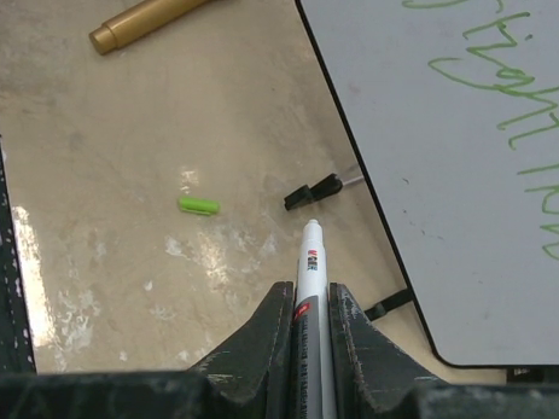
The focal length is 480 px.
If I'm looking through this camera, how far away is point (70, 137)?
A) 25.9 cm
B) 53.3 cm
B
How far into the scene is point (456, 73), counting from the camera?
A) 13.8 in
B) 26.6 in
A
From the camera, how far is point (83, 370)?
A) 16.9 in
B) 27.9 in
A
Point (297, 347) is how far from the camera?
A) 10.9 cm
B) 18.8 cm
A
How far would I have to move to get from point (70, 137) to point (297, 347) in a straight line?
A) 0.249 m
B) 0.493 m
B
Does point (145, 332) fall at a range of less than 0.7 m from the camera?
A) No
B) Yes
B
